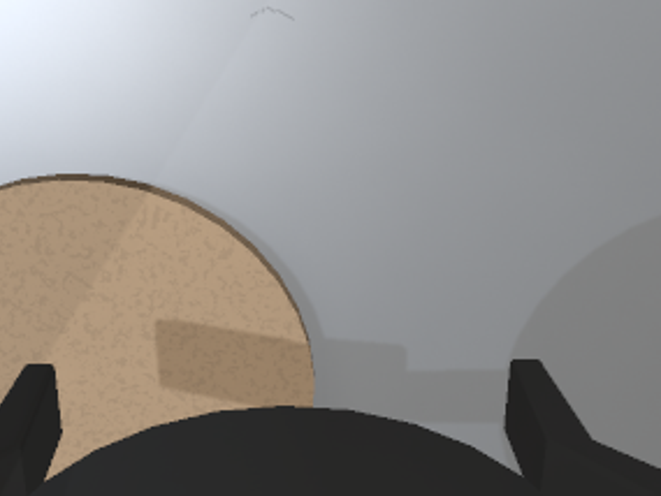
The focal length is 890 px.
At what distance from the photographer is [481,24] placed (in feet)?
0.55

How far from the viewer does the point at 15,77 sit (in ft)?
0.56

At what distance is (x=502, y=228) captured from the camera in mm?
187

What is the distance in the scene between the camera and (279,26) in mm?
168

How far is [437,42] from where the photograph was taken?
170 mm

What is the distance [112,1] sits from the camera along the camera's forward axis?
0.539 feet

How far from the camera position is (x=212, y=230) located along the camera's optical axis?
0.18 m

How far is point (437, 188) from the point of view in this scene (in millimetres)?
183

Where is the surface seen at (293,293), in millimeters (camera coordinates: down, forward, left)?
(10, 192, 8)
